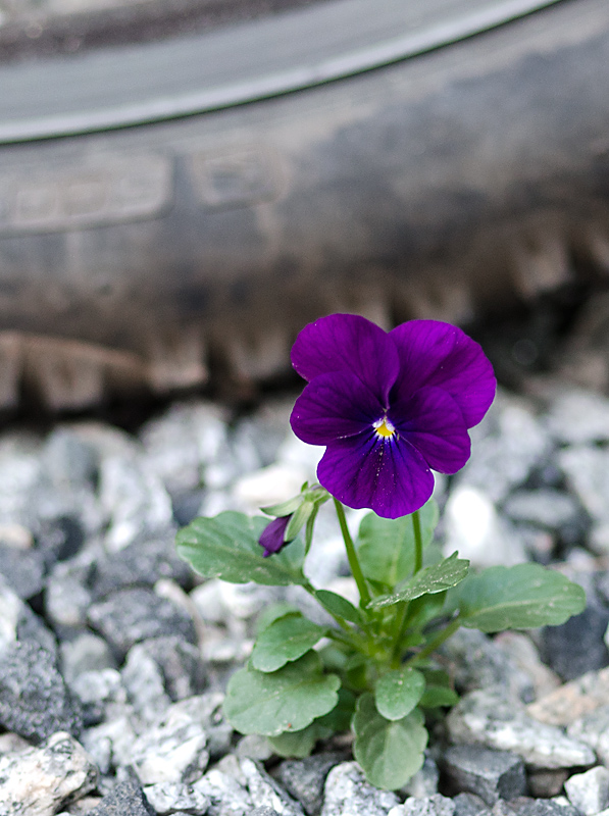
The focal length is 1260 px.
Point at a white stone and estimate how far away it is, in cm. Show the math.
Position in the image: (514, 731)
Edge pixels: (453, 708), (594, 762)
Apparent size = √((594 - 453)² + (762 - 708)²) = 151 px
True size ≈ 3.0 cm
Depth = focal length · true size / apparent size = 1260 · 3.0 / 151 = 25.0 cm
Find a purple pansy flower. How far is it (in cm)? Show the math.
Position in the image: (388, 406)
Edge pixels: (363, 506), (412, 320)
Apparent size = √((412 - 363)² + (506 - 320)²) = 192 px
True size ≈ 3.3 cm
Depth = focal length · true size / apparent size = 1260 · 3.3 / 192 = 21.7 cm
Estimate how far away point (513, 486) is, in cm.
32.7
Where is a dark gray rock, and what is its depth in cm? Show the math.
Position in the image: (139, 619)
Edge pixels: (88, 617), (192, 620)
Apparent size = √((192 - 88)² + (620 - 617)²) = 104 px
True size ≈ 2.3 cm
Depth = focal length · true size / apparent size = 1260 · 2.3 / 104 = 27.9 cm
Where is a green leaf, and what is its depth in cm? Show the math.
Position in the image: (517, 599)
Edge pixels: (451, 601), (585, 595)
Apparent size = √((585 - 451)² + (601 - 595)²) = 134 px
True size ≈ 2.7 cm
Depth = focal length · true size / apparent size = 1260 · 2.7 / 134 = 25.4 cm
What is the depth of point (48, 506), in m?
0.324
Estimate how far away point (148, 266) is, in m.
0.341
